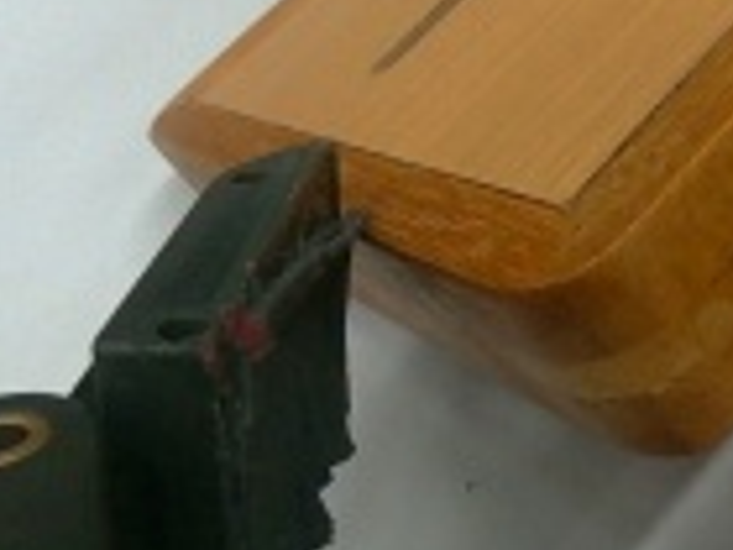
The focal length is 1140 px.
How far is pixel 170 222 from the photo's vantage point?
192mm

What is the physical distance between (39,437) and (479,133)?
1.83 inches

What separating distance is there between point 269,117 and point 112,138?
0.223 ft

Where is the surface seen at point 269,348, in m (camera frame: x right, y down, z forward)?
(-0.006, 0.005, 0.082)

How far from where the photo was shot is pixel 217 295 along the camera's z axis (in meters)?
0.080

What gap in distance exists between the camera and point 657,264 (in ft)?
0.259

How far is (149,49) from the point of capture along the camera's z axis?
21.7 centimetres

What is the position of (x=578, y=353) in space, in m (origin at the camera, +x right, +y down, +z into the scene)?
(0.016, 0.006, 0.082)

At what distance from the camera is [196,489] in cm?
7.7

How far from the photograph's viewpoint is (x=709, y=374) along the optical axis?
0.267 ft

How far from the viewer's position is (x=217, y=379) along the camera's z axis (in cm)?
7.5

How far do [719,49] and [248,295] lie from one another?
0.133ft

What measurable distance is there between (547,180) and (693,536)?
6.3cm

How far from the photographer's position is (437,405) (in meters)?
0.155

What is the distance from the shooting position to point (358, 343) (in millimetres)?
166

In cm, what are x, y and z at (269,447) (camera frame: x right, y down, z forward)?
(-0.6, 1.2, 8.2)

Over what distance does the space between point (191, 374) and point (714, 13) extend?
5.1 centimetres

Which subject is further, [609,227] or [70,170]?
[70,170]
